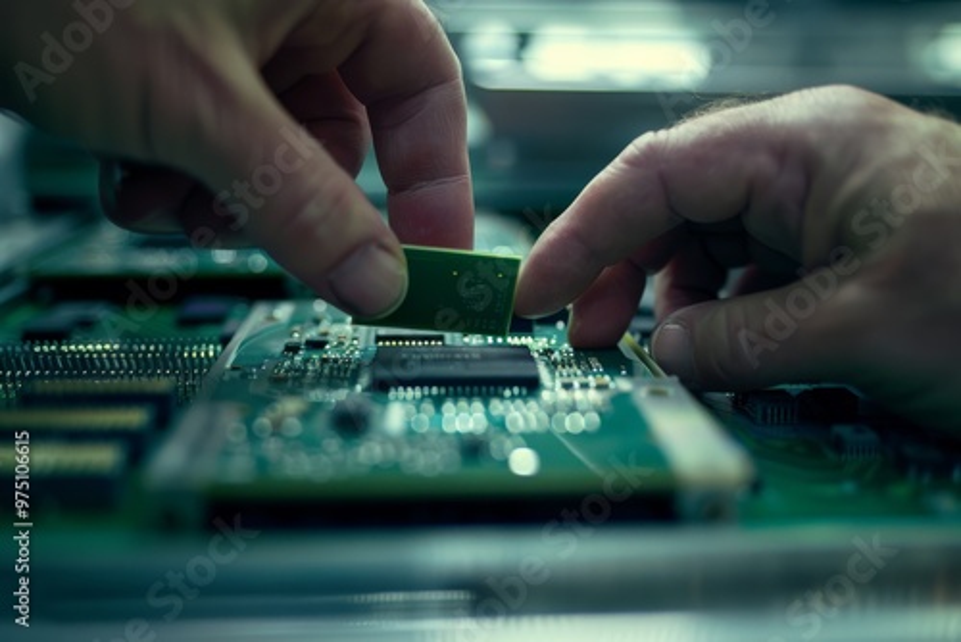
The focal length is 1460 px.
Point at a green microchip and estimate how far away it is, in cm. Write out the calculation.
Location: (456, 293)
Edge pixels: (356, 320), (516, 285)
Span in pixels = √((516 - 356)² + (320 - 285)²) = 164 px
True span ≈ 3.9 cm
Depth = focal length · true span / span in pixels = 1460 · 3.9 / 164 = 34.7 cm
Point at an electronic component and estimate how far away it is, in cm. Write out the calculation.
Location: (454, 368)
Edge pixels: (373, 368), (537, 368)
Span in pixels = 537 - 373 = 164 px
True span ≈ 3.6 cm
Depth = focal length · true span / span in pixels = 1460 · 3.6 / 164 = 32.0 cm
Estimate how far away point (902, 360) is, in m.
0.310
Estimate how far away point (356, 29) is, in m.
0.380
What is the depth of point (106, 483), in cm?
27.5
